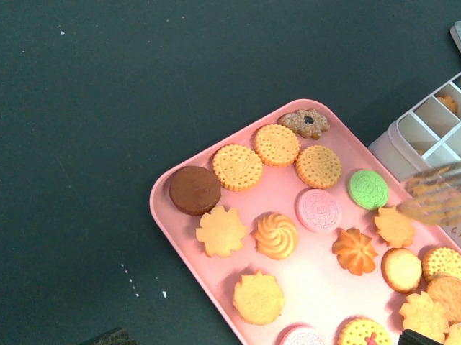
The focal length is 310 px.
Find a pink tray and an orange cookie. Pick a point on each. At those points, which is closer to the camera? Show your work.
Pink tray: pixel (330, 296), depth ≈ 27.2 cm
Orange cookie: pixel (318, 163), depth ≈ 31.7 cm
Comparison: 27.2 < 31.7
Closer: pink tray
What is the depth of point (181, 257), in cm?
24.8
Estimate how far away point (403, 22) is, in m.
0.481
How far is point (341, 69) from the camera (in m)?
0.403
